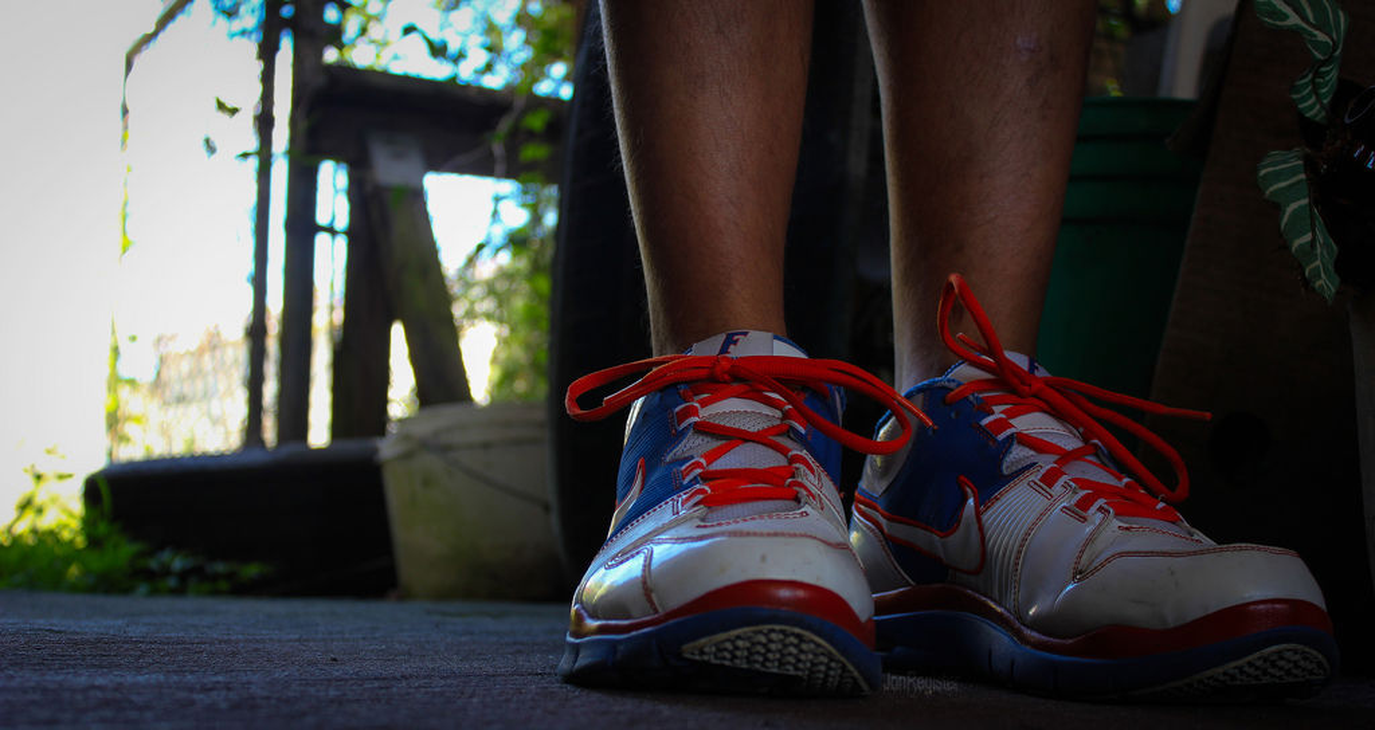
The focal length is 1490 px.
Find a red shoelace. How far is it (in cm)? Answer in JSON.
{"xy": [756, 388], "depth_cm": 75.2}
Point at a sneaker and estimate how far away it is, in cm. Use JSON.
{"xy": [1069, 549], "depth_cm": 69.4}
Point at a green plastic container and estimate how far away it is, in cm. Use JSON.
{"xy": [1119, 243], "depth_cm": 123.1}
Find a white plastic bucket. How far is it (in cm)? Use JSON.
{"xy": [471, 502], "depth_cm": 195.8}
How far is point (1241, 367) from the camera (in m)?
0.96
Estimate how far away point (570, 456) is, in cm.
135.7
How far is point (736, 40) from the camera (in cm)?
77.8
